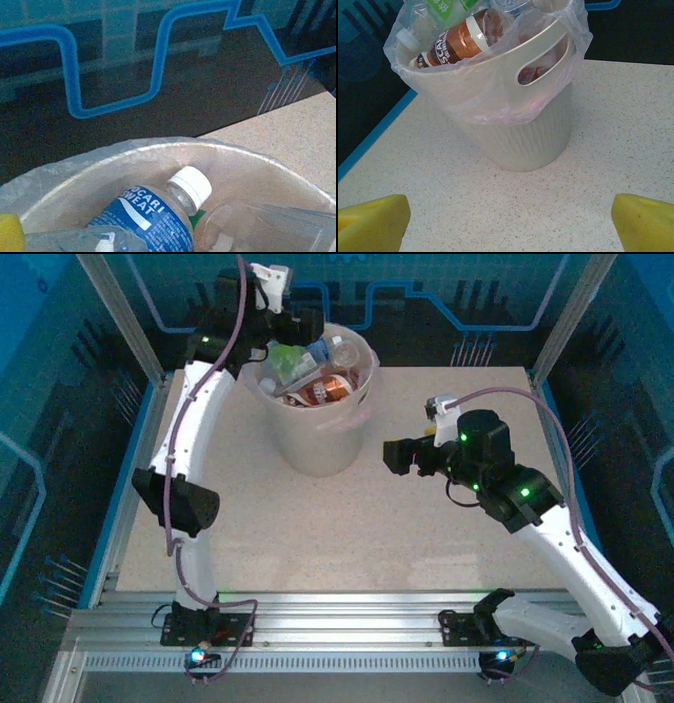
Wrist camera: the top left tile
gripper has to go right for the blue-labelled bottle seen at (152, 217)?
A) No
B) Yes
A
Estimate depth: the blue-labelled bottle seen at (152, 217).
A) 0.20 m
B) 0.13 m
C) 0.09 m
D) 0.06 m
A
